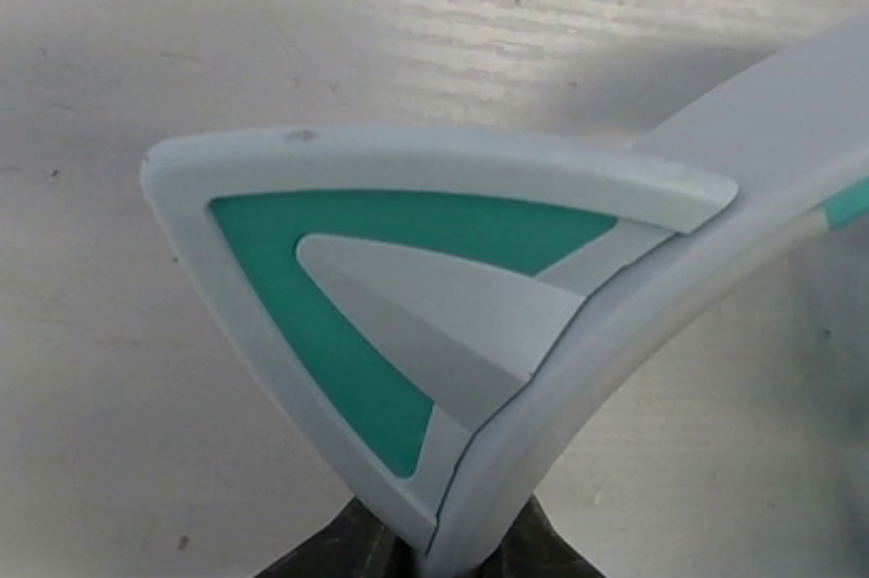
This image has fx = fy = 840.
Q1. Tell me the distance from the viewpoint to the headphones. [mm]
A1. 86 millimeters.

